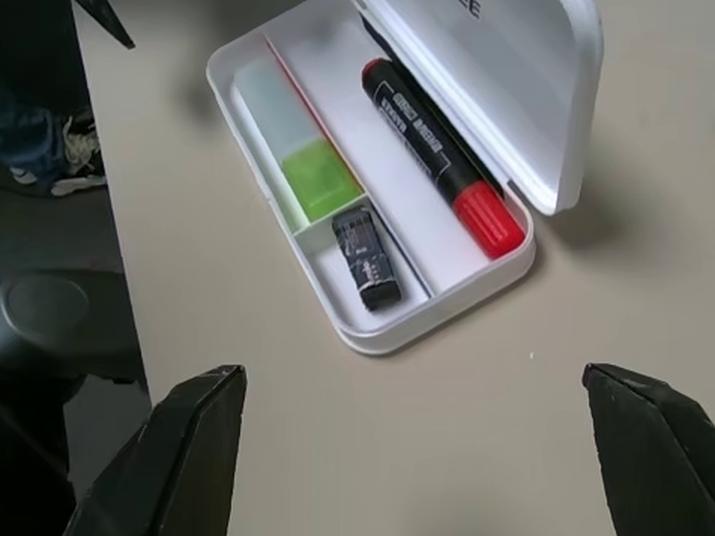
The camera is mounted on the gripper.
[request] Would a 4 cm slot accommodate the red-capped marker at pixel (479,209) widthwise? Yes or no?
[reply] Yes
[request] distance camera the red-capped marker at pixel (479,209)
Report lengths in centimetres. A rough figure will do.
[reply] Around 23 cm
